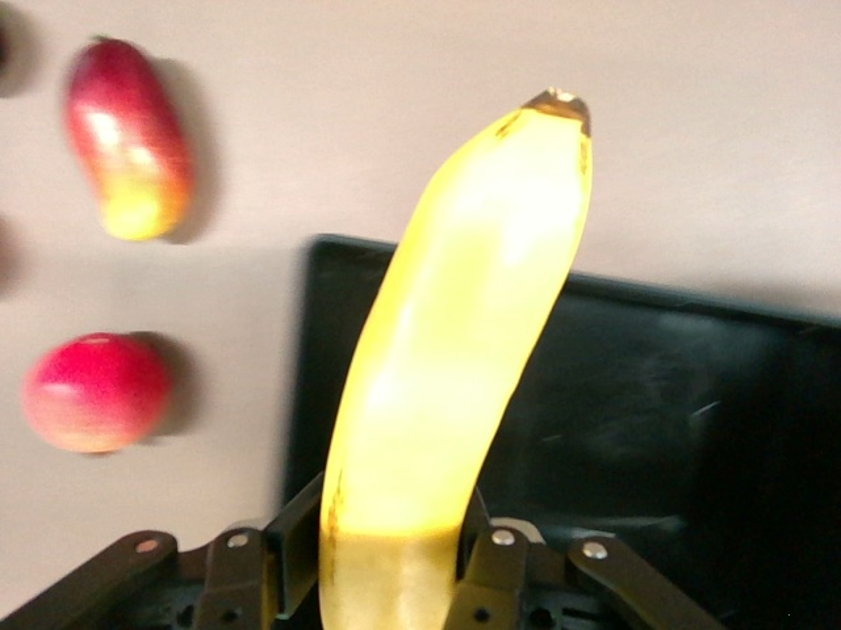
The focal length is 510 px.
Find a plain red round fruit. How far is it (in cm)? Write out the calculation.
Pixel: (97, 390)
Edges: (71, 340), (123, 446)
Span in the image = sqrt((123 - 71)**2 + (446 - 340)**2) = 118 px
Physical span ~ 7.7 cm
Distance = focal length * physical span / span in the image = 510 * 7.7 / 118 = 33.3 cm
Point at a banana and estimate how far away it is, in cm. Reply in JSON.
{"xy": [480, 265], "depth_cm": 10.4}
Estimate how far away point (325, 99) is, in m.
0.339
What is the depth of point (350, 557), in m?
0.121
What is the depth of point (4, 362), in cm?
39.1
